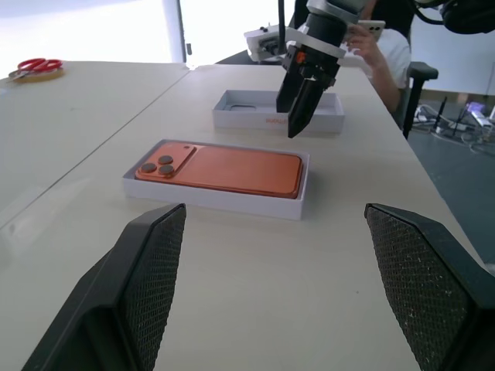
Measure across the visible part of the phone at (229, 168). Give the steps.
Actual size ~ 16.1 cm
Edges: (146, 159), (300, 177)
Apparent size = sqrt((300 - 146)**2 + (177 - 159)**2) = 155 px
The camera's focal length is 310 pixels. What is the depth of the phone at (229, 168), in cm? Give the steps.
Distance = focal length * actual size / apparent size = 310 * 16.1 / 155 = 32.2 cm
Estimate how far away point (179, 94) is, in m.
0.573
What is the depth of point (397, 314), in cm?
8.3
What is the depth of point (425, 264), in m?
0.071
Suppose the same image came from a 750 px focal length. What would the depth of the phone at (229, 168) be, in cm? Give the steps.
Distance = focal length * actual size / apparent size = 750 * 16.1 / 155 = 77.9 cm
